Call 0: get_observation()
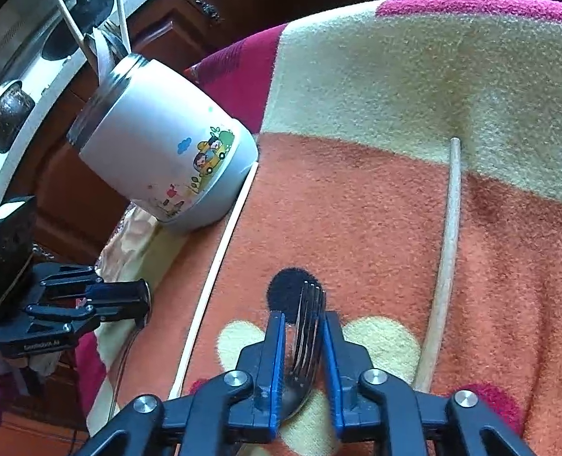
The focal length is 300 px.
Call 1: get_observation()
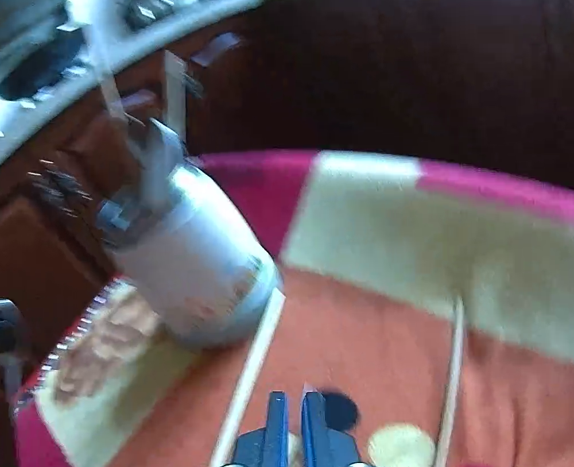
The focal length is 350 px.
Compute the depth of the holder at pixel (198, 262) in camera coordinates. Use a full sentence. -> The distance between the lens and the holder at pixel (198, 262) is 23 centimeters.
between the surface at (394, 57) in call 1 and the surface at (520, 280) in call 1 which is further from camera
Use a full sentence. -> Of the pair the surface at (394, 57) in call 1 and the surface at (520, 280) in call 1, the one farther out is the surface at (394, 57) in call 1.
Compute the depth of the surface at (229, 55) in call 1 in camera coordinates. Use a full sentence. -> The surface at (229, 55) in call 1 lies at roughly 92 centimeters from the camera.
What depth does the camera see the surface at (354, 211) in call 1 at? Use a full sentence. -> The z-distance from the camera to the surface at (354, 211) in call 1 is 27 centimeters.
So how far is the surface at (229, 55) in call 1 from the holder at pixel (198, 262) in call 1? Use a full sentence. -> The surface at (229, 55) in call 1 and the holder at pixel (198, 262) in call 1 are 88 centimeters apart.
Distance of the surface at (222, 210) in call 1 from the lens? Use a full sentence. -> The camera sees the surface at (222, 210) in call 1 at a depth of 24 centimeters.
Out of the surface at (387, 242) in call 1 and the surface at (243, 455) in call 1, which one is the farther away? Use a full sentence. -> Comparing how far the surface at (387, 242) in call 1 and the surface at (243, 455) in call 1 are from the camera, the farther is the surface at (387, 242) in call 1.
